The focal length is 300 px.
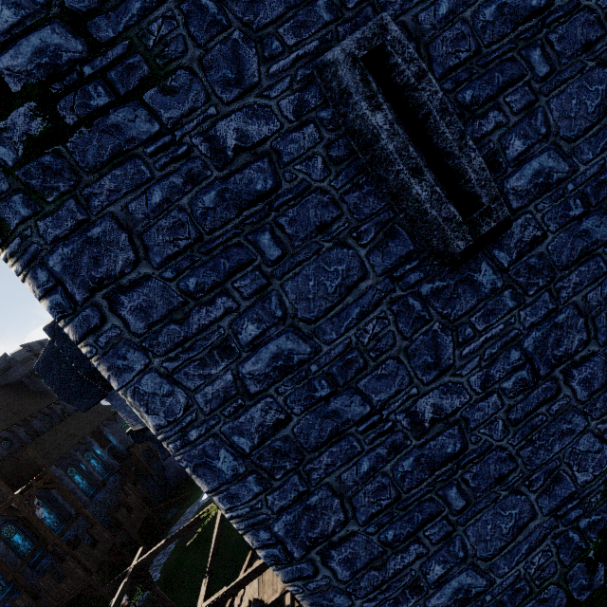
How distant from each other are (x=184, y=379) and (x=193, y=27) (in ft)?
11.3

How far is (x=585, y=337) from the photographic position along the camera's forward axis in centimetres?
356

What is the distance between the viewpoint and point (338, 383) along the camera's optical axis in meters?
3.31

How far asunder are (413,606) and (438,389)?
8.68 ft

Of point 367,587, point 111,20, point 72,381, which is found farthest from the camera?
point 72,381

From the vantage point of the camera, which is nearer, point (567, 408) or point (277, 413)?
point (277, 413)

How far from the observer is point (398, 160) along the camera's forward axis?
2959mm

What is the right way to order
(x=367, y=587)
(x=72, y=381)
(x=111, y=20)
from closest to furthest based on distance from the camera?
(x=111, y=20)
(x=367, y=587)
(x=72, y=381)

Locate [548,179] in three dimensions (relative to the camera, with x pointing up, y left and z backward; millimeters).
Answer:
(1373, -2720, -3367)

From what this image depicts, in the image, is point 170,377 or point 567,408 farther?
point 567,408

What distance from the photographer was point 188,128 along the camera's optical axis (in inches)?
117

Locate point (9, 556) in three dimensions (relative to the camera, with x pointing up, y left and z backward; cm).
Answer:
(-2017, 2350, -2422)

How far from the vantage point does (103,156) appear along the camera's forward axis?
291cm

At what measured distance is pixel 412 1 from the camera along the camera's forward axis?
308 cm

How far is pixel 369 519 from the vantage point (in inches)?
136

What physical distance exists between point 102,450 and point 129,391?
45.7m

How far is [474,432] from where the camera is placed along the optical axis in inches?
138

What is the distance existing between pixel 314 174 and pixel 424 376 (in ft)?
8.18

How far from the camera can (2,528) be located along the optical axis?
25312 millimetres

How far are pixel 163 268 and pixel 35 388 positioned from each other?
53082 millimetres

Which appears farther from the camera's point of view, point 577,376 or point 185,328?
point 577,376

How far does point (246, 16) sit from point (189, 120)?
45.1 inches

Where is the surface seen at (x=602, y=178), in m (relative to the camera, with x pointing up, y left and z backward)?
(1.41, -3.38, -3.43)
